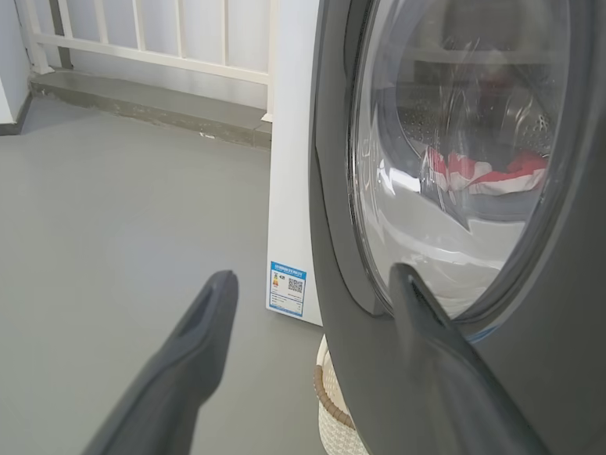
the spot at pixel column 169, row 117 depth from viewpoint: 4.4 ft
true distance the spot at pixel column 0, row 432 to the white railing at column 177, row 7: 3.7 ft
estimated depth of the spot at pixel column 5, row 366: 1.9 ft
depth at the white railing at column 177, row 7: 3.8 ft
